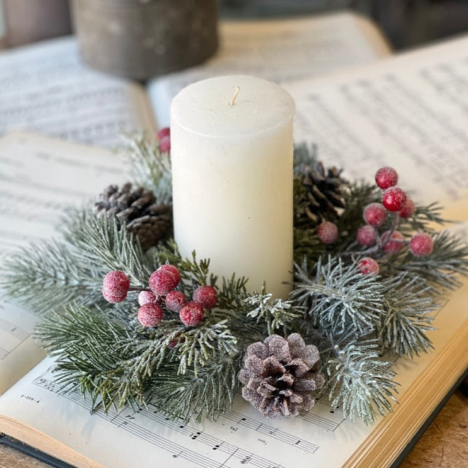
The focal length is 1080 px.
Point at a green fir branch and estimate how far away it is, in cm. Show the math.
Pixel: (339, 298)
Endpoints: (297, 281), (383, 314)
Size in the image = √((383 - 297)² + (314 - 281)²) = 92 px
Physical size ≈ 5.5 cm
Distance from the camera = focal length · physical size / size in the image = 1080 · 5.5 / 92 = 64.6 cm
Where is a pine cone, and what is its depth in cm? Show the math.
Pixel: (280, 375)
Endpoints: (263, 415), (299, 334)
Size in the image = √((299 - 263)² + (415 - 334)²) = 89 px
Physical size ≈ 5.0 cm
Distance from the camera = focal length · physical size / size in the image = 1080 · 5.0 / 89 = 60.7 cm
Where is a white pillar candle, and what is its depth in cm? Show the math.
Pixel: (235, 178)
Endpoints: (222, 77), (248, 289)
Size in the image = √((248 - 222)² + (289 - 77)²) = 214 px
Physical size ≈ 12.5 cm
Distance from the camera = focal length · physical size / size in the image = 1080 · 12.5 / 214 = 63.1 cm
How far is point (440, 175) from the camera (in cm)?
95.2
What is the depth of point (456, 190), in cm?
92.6
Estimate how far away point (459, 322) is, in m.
0.69
